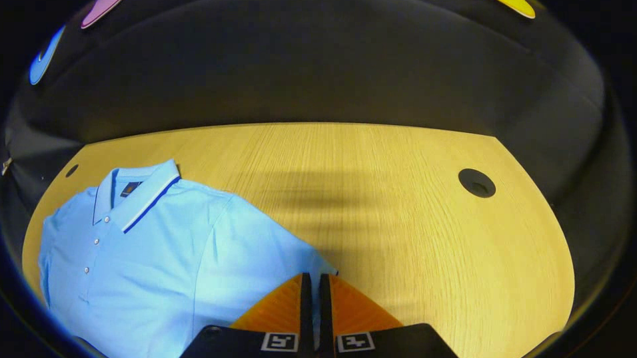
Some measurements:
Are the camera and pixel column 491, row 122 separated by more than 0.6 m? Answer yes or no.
No
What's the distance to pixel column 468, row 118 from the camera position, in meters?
About 0.284 m
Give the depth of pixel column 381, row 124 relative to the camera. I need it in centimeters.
About 32.3 cm
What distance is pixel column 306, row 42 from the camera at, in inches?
About 8.0 in
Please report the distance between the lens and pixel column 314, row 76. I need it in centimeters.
About 25.0 cm
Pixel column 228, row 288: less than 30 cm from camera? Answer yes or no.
Yes
